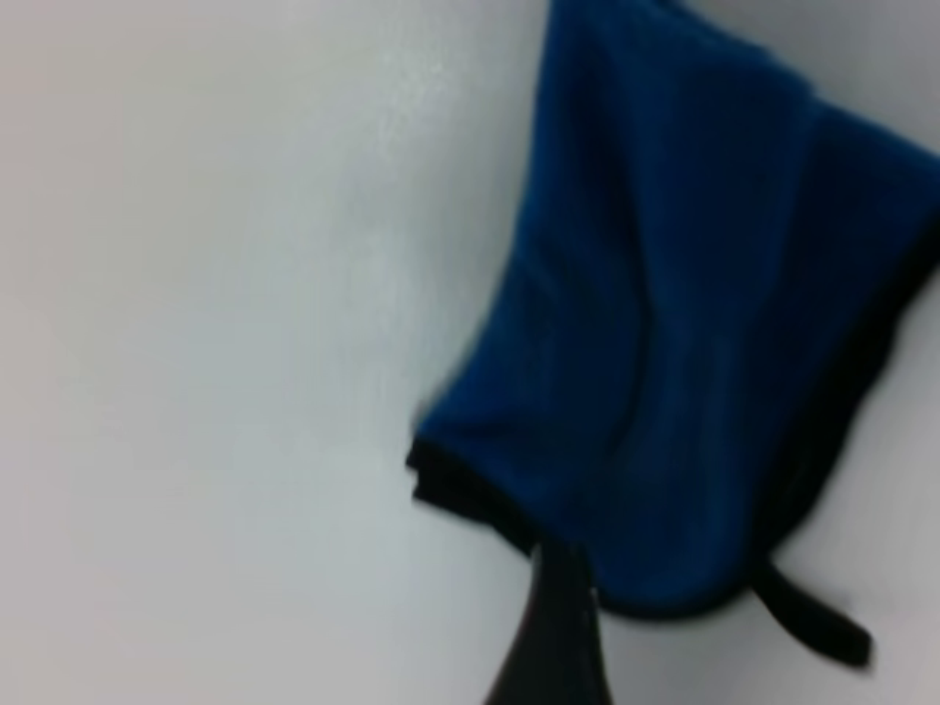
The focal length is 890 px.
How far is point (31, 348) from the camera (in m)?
0.195
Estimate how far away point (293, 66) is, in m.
0.176
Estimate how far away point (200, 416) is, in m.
0.202
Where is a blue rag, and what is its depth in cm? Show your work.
Location: (726, 246)
Edges: (621, 613), (792, 73)
Size in pixels = √((792 - 621)² + (613 - 73)²) = 566 px
True size ≈ 13.4 cm
Depth = focal length · true size / size in pixels = 890 · 13.4 / 566 = 21.1 cm
